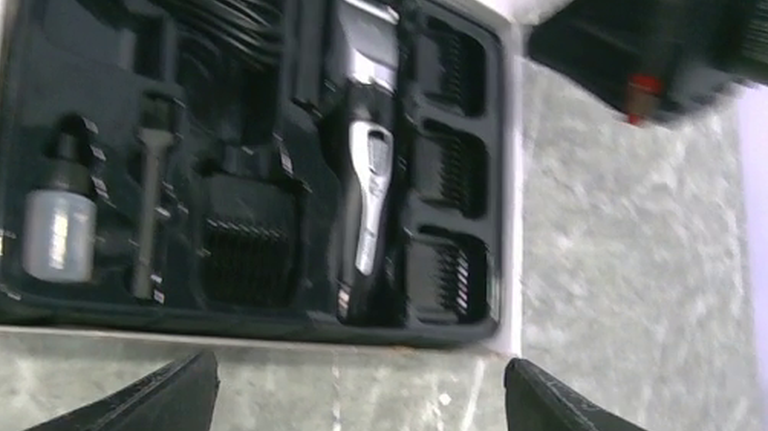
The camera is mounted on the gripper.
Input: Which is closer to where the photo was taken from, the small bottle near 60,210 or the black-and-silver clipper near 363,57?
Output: Going with the small bottle.
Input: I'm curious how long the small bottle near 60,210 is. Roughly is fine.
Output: Estimated 5 centimeters.
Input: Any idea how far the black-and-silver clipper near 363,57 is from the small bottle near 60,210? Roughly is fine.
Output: Straight line: 17 centimeters.
